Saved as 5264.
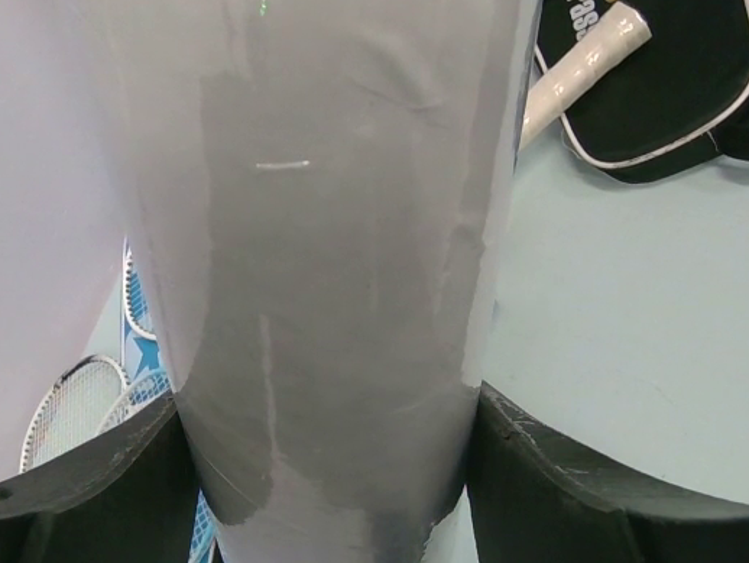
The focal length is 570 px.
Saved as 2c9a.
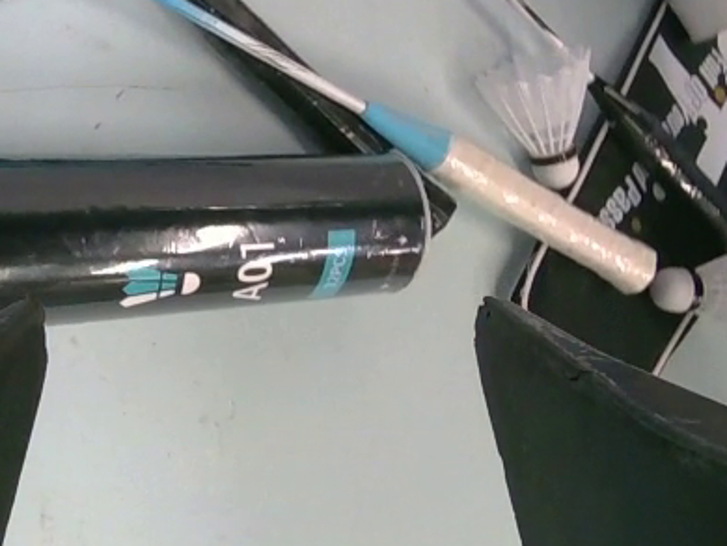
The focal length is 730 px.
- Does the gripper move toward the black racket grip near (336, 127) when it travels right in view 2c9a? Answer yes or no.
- yes
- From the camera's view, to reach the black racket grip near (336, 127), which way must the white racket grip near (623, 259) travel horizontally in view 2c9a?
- left
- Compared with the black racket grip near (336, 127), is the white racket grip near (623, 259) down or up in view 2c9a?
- down
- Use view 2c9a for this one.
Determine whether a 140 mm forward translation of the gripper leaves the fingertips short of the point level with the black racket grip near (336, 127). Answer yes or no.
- yes
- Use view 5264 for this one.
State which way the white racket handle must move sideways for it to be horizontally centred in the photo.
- left
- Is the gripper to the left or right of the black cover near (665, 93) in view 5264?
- left
